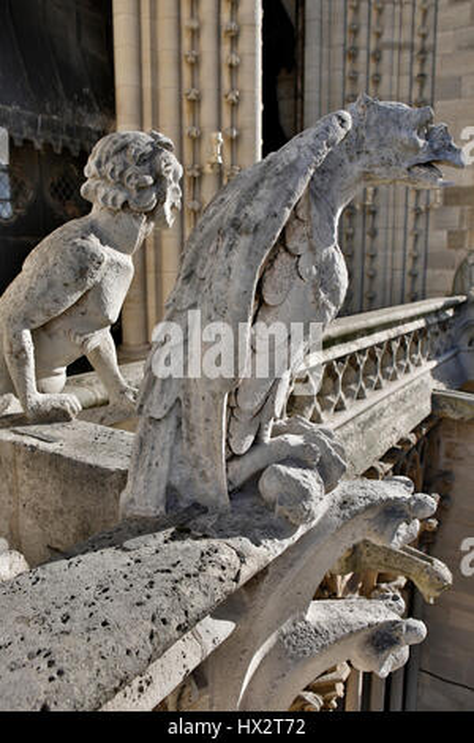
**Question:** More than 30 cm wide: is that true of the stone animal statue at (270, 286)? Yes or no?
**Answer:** Yes.

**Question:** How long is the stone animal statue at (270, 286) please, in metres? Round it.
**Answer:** 1.25 m or so.

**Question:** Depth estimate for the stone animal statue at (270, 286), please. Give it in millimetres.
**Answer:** Approximately 2619 mm.

